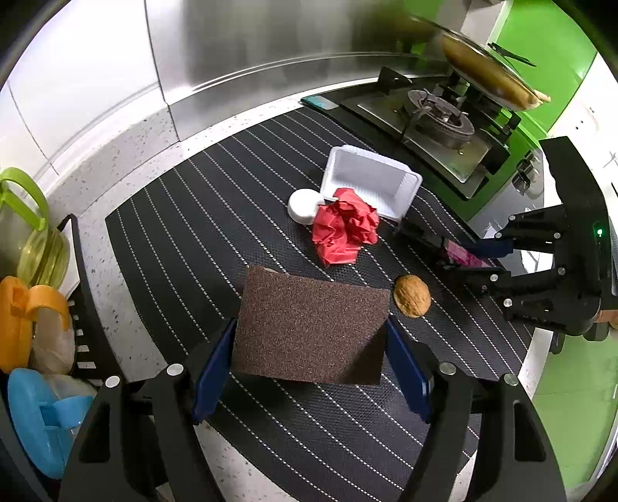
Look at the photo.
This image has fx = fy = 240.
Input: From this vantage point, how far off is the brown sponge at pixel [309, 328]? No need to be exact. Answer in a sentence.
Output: From the look of it, the brown sponge at pixel [309, 328] is 4 inches from the camera.
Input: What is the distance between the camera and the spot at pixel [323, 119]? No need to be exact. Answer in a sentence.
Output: In this image, the depth of the spot at pixel [323, 119] is roughly 11 inches.
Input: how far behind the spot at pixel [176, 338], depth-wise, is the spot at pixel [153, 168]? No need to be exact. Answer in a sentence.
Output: The distance from the camera to the spot at pixel [153, 168] exceeds that to the spot at pixel [176, 338] by 3 inches.
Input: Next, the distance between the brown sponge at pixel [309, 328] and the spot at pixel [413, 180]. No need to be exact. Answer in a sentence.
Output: A straight line from the brown sponge at pixel [309, 328] to the spot at pixel [413, 180] would be 6 inches long.
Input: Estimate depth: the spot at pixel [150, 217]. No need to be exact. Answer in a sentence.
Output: The camera's distance to the spot at pixel [150, 217] comes out to 8 inches.
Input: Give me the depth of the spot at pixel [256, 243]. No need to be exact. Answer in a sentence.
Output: The camera's distance to the spot at pixel [256, 243] comes out to 8 inches.
